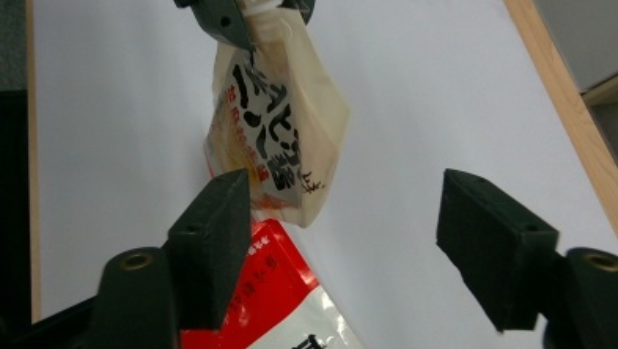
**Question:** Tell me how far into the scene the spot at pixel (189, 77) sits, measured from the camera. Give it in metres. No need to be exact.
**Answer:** approx. 0.28 m

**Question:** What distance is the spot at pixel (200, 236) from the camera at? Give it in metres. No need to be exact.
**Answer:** approx. 0.07 m

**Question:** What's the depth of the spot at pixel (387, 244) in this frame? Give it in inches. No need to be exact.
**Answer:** approx. 11 in

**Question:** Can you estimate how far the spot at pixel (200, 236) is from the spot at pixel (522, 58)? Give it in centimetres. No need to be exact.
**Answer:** approx. 46 cm

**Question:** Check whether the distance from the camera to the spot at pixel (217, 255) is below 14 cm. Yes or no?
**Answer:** yes

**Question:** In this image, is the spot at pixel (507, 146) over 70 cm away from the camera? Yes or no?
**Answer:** no

